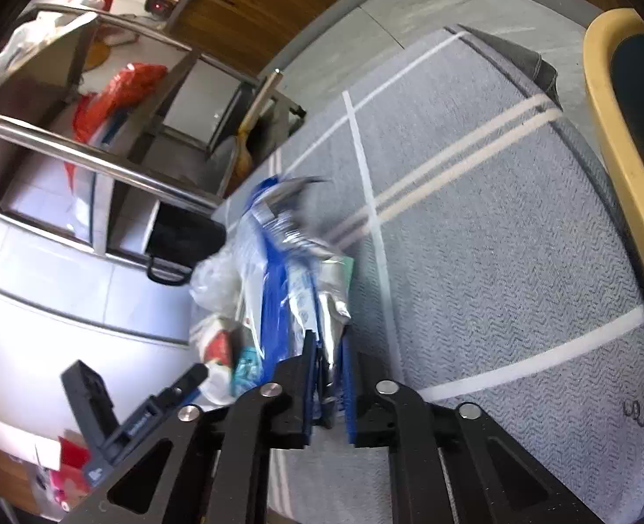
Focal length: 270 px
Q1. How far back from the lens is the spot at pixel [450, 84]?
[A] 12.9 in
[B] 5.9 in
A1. B

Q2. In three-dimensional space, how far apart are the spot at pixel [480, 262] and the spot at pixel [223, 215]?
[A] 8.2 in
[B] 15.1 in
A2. B

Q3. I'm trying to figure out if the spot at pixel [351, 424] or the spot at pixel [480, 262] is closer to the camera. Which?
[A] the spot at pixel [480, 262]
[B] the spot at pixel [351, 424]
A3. B

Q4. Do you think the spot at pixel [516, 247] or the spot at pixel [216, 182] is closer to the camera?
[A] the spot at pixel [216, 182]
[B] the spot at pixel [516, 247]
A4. B

